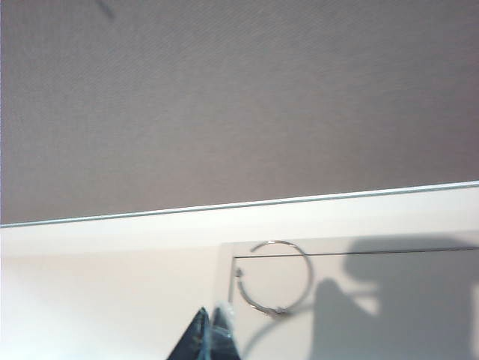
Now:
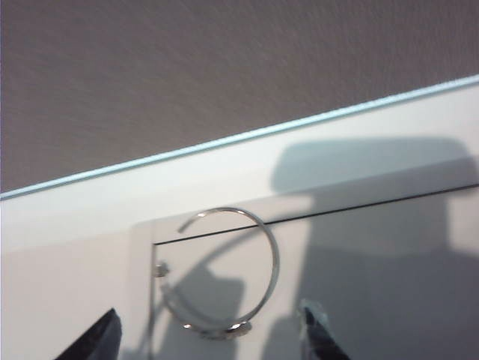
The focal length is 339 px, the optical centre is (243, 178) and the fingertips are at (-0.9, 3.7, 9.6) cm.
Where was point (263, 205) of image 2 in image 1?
[307, 243]
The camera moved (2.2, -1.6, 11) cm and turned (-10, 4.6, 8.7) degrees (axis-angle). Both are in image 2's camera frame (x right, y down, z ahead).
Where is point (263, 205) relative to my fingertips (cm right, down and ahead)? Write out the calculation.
In image 1: (307, 243)
Lens distortion: small
Corrected for the turn = (307, 243) rotated by (10, -4.6, -8.7) degrees = (283, 175)
Disparity in y = 175 − 205 = -30 px
Pixels from centre = 175 − 178 = -3 px
Depth = (focal length × move down − pixels from centre × move ahead) ÷ disparity = (339 × (-1.6) − (-3) × 11) ÷ (-30) = (-542.4 − (-33)) ÷ (-30) = -509.4 ÷ (-30) = 17.0 cm
Right of the camera = (x − centre x) × depth ÷ focal length = (263 − 243) × 17.0 ÷ 339 = 1.0 cm
Down from the camera = (y − centre y) × depth ÷ focal length = (205 − 178) × 17.0 ÷ 339 = 1.4 cm
Offset = (right, down, depth) − fingertips = (1.0, 1.4, 17.0) − (-0.9, 3.7, 9.6) = (1.9, -2.3, 7.4) cm
Between the fingers? no
